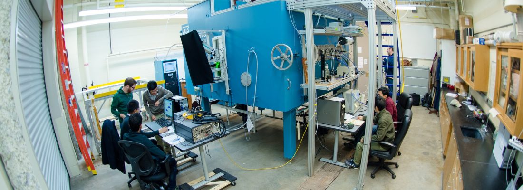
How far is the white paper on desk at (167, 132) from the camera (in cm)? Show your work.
Opposite edges: (159, 134), (174, 130)
Physical span ≈ 22.2 cm
Span in pixels = √((174 - 159)² + (134 - 130)²) = 16 px
Focal length ≈ 250 px
Distance = focal length · physical span / span in pixels = 250 · 22.2 / 16 = 346.9 cm
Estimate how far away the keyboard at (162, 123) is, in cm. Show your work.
Opposite edges: (155, 122), (170, 121)
Physical span ≈ 22.2 cm
Span in pixels = √((170 - 155)² + (122 - 121)²) = 15 px
Distance = focal length · physical span / span in pixels = 250 · 22.2 / 15 = 370.0 cm
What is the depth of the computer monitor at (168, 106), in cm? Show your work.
Opposite edges: (168, 98), (168, 117)
Physical span ≈ 29.7 cm
Span in pixels = 117 - 98 = 19 px
Distance = focal length · physical span / span in pixels = 250 · 29.7 / 19 = 390.8 cm
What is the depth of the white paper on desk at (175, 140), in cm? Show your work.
Opposite edges: (162, 138), (185, 140)
Physical span ≈ 29.8 cm
Span in pixels = √((185 - 162)² + (140 - 138)²) = 23 px
Distance = focal length · physical span / span in pixels = 250 · 29.8 / 23 = 323.9 cm
